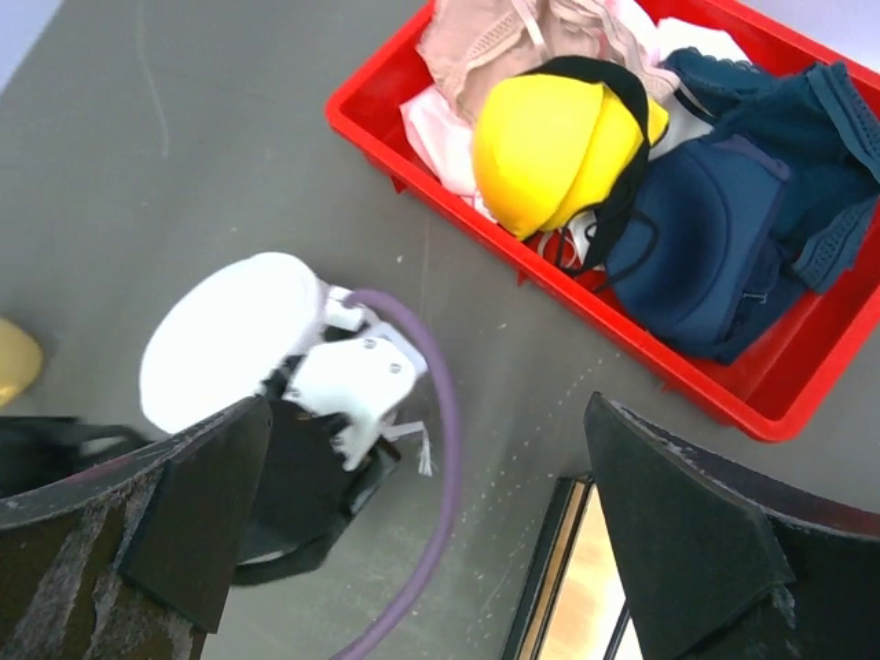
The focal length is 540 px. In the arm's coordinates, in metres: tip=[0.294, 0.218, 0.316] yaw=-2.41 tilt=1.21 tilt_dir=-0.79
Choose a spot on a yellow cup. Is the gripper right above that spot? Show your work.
Yellow cup: at (545, 151)
Where the gripper would land: (472, 481)
Gap right in the picture ≈ 0.063 m
Gap up in the picture ≈ 0.235 m
Picture right, in the arm's axes = (cos(yaw), sin(yaw)) = (cos(-2.41), sin(-2.41)) = (-0.744, -0.668)
Picture up, in the arm's axes = (-sin(yaw), cos(yaw)) = (0.668, -0.744)
Move = gap right * picture right + gap up * picture up = 0.063 * (-0.744, -0.668) + 0.235 * (0.668, -0.744) = (0.110, -0.217) m
Goal = tip + move = (0.294, 0.218) + (0.110, -0.217) = (0.404, 0.001) m
Length of the move = sqrt(0.110^2 + (-0.217)^2) = 0.243 m
Lined up (within 0.02 m)? 0.243 >= 0.02, so no
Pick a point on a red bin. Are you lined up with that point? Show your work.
Red bin: at (689, 378)
Where the gripper would land: (472, 481)
Gap right in the picture ≈ 0.152 m
Gap up in the picture ≈ 0.061 m
Picture right, in the arm's axes = (cos(yaw), sin(yaw)) = (cos(-2.41), sin(-2.41)) = (-0.744, -0.668)
Picture up, in the arm's axes = (-sin(yaw), cos(yaw)) = (0.668, -0.744)
Move = gap right * picture right + gap up * picture up = 0.152 * (-0.744, -0.668) + 0.061 * (0.668, -0.744) = (-0.072, -0.147) m
Goal = tip + move = (0.294, 0.218) + (-0.072, -0.147) = (0.222, 0.071) m
Length of the move = sqrt((-0.072)^2 + (-0.147)^2) = 0.164 m
Lined up (within 0.02 m)? 0.164 >= 0.02, so no
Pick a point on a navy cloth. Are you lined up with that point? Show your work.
Navy cloth: at (715, 234)
Where the gripper would land: (472, 481)
Gap right in the picture ≈ 0.176 m
Gap up in the picture ≈ 0.159 m
Picture right, in the arm's axes = (cos(yaw), sin(yaw)) = (cos(-2.41), sin(-2.41)) = (-0.744, -0.668)
Picture up, in the arm's axes = (-sin(yaw), cos(yaw)) = (0.668, -0.744)
Move = gap right * picture right + gap up * picture up = 0.176 * (-0.744, -0.668) + 0.159 * (0.668, -0.744) = (-0.025, -0.236) m
Goal = tip + move = (0.294, 0.218) + (-0.025, -0.236) = (0.269, -0.018) m
Length of the move = sqrt((-0.025)^2 + (-0.236)^2) = 0.237 m
Lined up (within 0.02 m)? 0.237 >= 0.02, so no
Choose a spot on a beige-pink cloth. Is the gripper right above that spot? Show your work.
Beige-pink cloth: at (481, 48)
Where the gripper would land: (472, 481)
Gap right in the picture ≈ 0.017 m
Gap up in the picture ≈ 0.354 m
Picture right, in the arm's axes = (cos(yaw), sin(yaw)) = (cos(-2.41), sin(-2.41)) = (-0.744, -0.668)
Picture up, in the arm's axes = (-sin(yaw), cos(yaw)) = (0.668, -0.744)
Move = gap right * picture right + gap up * picture up = 0.017 * (-0.744, -0.668) + 0.354 * (0.668, -0.744) = (0.224, -0.275) m
Goal = tip + move = (0.294, 0.218) + (0.224, -0.275) = (0.518, -0.057) m
Length of the move = sqrt(0.224^2 + (-0.275)^2) = 0.355 m
Lined up (within 0.02 m)? 0.355 >= 0.02, so no
